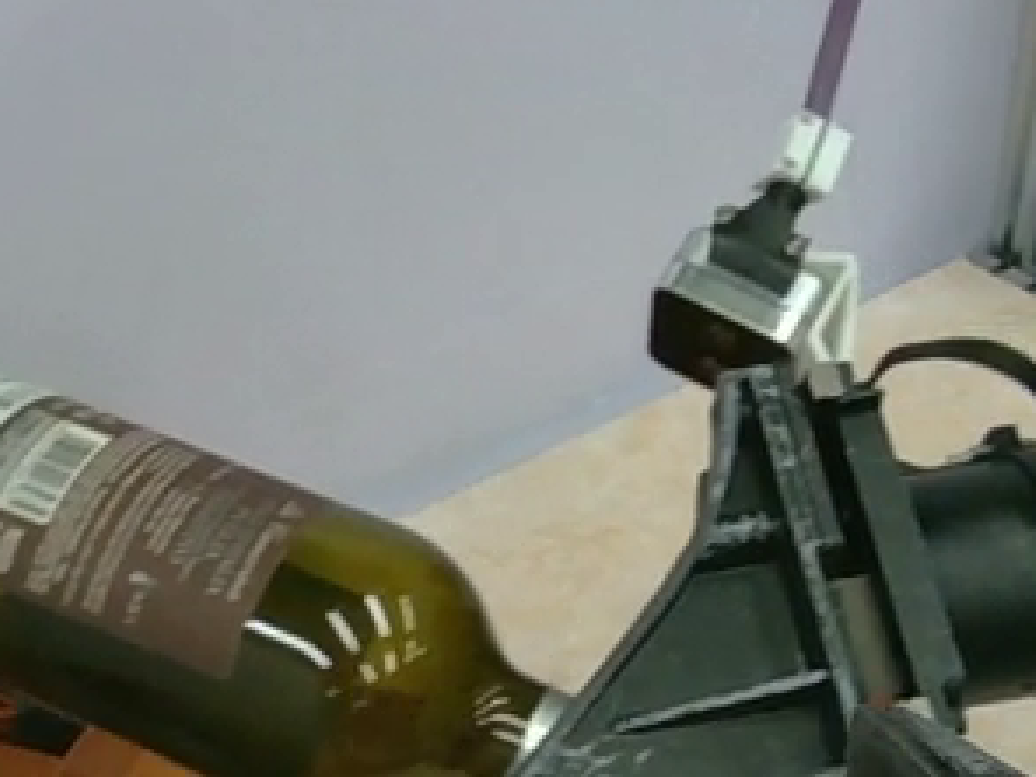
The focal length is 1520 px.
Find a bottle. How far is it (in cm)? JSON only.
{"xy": [89, 565], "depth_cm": 34.3}
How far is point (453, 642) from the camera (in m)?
0.343
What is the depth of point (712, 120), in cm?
86.2
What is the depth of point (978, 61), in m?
0.951
